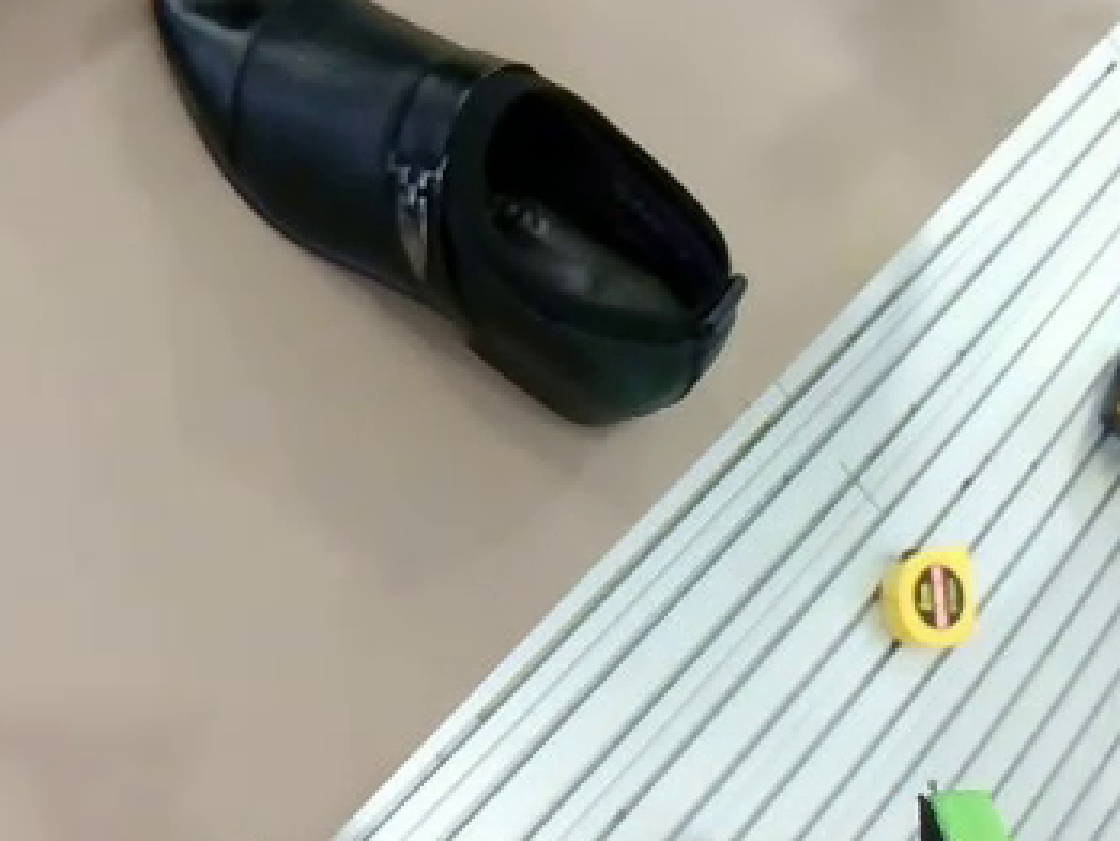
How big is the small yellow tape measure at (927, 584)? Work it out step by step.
Actual size ≈ 5.7 cm
Endpoints: (927, 550), (927, 646)
Size in the image = 646 - 550 = 96 px
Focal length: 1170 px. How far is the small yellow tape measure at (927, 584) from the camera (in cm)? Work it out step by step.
Distance = focal length * actual size / size in the image = 1170 * 5.7 / 96 = 69.5 cm
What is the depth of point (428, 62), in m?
0.393
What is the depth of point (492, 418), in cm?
46.1
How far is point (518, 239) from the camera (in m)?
0.429
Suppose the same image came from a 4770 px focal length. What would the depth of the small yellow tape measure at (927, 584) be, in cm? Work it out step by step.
Distance = focal length * actual size / size in the image = 4770 * 5.7 / 96 = 283.2 cm
